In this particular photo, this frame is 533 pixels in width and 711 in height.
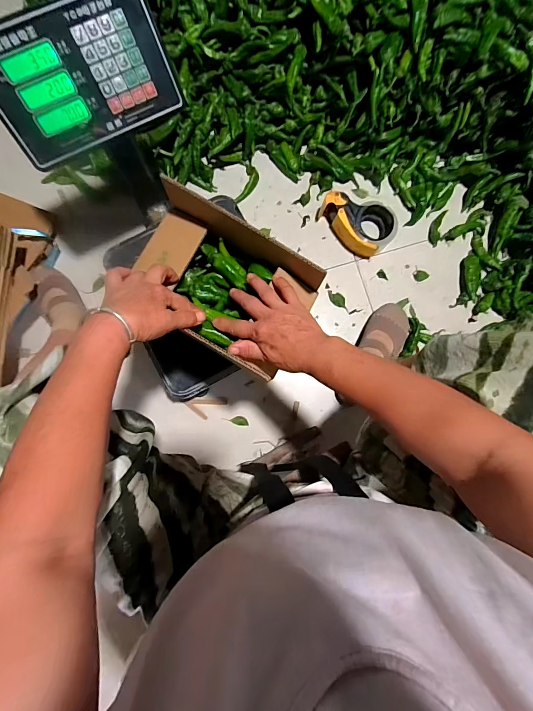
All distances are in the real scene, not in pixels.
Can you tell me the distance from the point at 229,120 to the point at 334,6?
0.269 m

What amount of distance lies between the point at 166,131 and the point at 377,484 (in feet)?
2.594

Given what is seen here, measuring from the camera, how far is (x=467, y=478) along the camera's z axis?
0.281 metres

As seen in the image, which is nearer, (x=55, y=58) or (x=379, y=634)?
(x=379, y=634)

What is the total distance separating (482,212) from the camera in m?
0.785

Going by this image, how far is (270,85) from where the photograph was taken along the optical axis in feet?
2.323

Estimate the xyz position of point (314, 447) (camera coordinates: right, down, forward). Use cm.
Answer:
(10.5, 19.9, 73.1)

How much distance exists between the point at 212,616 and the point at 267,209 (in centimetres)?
77.8

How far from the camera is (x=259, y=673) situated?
169 millimetres

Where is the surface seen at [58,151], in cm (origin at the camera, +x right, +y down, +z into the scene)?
(-29.8, -29.3, 48.4)

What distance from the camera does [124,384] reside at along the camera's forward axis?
0.740m

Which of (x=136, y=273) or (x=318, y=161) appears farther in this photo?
(x=318, y=161)

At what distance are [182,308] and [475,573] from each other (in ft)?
1.210

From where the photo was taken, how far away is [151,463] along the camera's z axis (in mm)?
408

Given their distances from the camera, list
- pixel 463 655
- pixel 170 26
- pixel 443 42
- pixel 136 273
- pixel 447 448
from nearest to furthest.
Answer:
pixel 463 655 < pixel 447 448 < pixel 136 273 < pixel 443 42 < pixel 170 26

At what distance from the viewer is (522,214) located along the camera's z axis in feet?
2.464

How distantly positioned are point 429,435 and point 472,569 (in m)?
0.110

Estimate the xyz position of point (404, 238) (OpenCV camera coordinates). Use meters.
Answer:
(0.322, -0.274, 0.790)

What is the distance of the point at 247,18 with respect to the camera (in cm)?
67.3

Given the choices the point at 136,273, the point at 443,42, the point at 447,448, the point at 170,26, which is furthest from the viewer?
the point at 170,26

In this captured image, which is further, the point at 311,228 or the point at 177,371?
the point at 311,228

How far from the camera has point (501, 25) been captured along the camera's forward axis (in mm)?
606

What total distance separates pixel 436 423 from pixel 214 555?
0.217m
